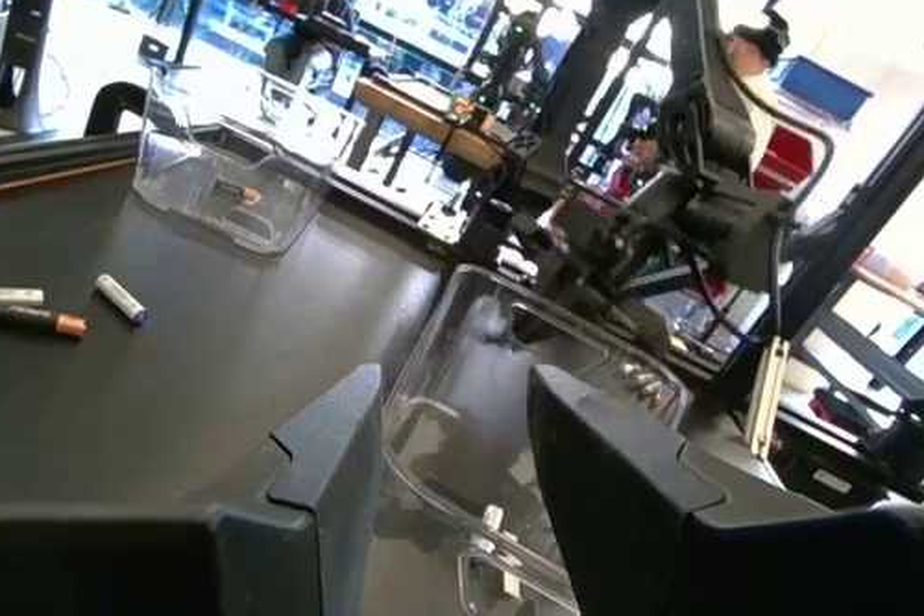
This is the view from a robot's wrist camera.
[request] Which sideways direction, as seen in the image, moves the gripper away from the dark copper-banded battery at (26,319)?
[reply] right
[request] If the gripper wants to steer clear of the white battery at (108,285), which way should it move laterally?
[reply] right
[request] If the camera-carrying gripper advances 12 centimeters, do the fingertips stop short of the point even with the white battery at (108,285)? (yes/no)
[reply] yes
